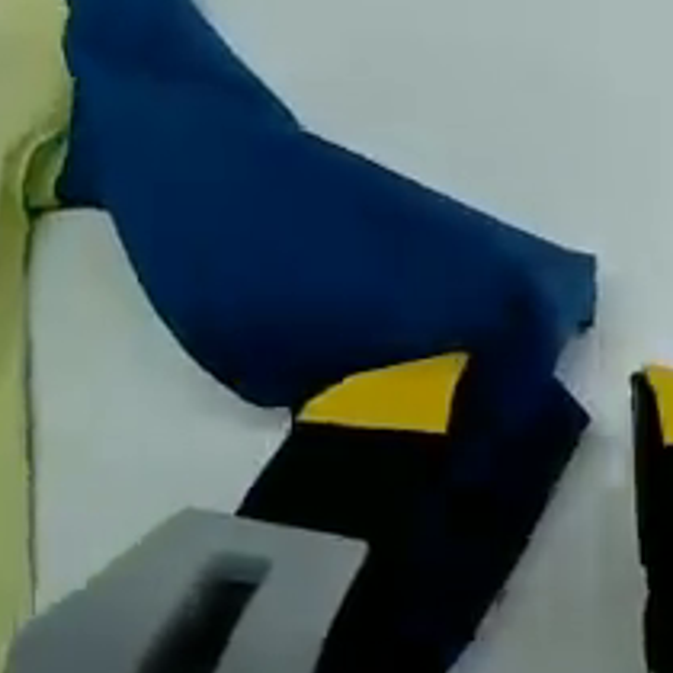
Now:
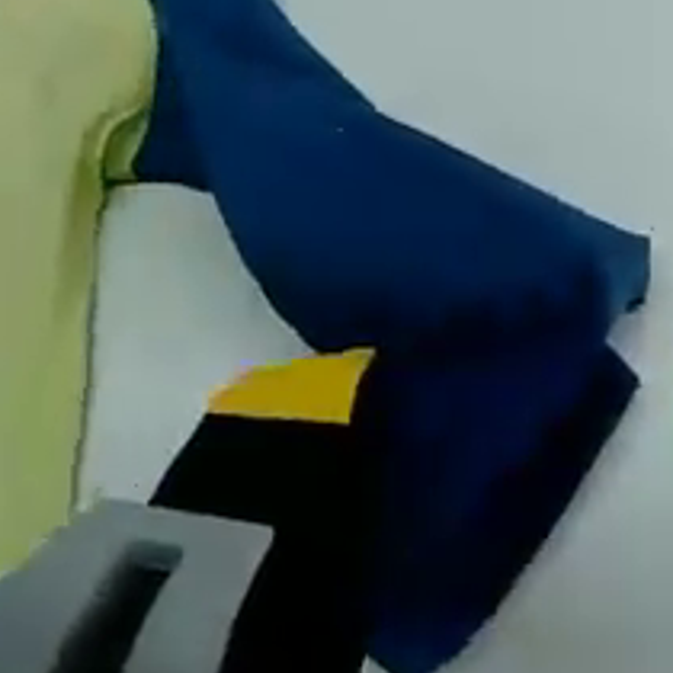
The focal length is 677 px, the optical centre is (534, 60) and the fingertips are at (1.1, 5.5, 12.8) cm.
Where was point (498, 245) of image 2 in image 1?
[422, 265]
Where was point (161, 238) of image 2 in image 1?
[88, 268]
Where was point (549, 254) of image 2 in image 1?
[475, 273]
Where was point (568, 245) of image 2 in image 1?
[495, 261]
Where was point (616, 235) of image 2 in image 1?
[554, 251]
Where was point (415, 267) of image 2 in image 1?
[342, 296]
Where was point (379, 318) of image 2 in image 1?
[308, 352]
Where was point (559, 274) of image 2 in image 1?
[487, 294]
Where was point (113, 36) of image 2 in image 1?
[32, 48]
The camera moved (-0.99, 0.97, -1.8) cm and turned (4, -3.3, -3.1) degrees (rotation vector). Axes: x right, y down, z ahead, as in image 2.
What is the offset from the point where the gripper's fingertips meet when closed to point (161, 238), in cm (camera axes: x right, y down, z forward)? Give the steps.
Same point in image 1: (88, 268)
Lens distortion: too large to triangulate
Estimated depth ≈ 18.6 cm
Right of the camera ≈ -11.8 cm
Down from the camera ≈ 5.7 cm
Offset = (right, down, depth) − fingertips = (-11.8, 5.7, 18.6) − (1.1, 5.5, 12.8) = (-12.9, 0.2, 5.8) cm
Would closing now pinch that exact spot? no
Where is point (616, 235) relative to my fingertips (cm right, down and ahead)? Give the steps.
Same point in image 1: (554, 251)
Lens distortion: small
With the camera's turn undone = (554, 251) rotated by (-4, 3.3, 3.1) degrees = (582, 306)
Disparity in y = 306 − 235 = 71 px
Pixels from centre = 306 − 60 = 246 px
Depth = (focal length × move down − pixels from centre × move ahead) / disparity = (677 × 0.97 − 246 × (-1.8)) / 71 = (656.69 − (-442.8)) / 71 = 1099.49 / 71 = 15.5 cm
Right of the camera = (x − centre x) × depth / focal length = (616 − 534) × 15.5 / 677 = 1.9 cm
Down from the camera = (y − centre y) × depth / focal length = (235 − 60) × 15.5 / 677 = 4.0 cm
Offset = (right, down, depth) − fingertips = (1.9, 4.0, 15.5) − (1.1, 5.5, 12.8) = (0.8, -1.5, 2.7) cm
Would closing now pinch that exact spot? no
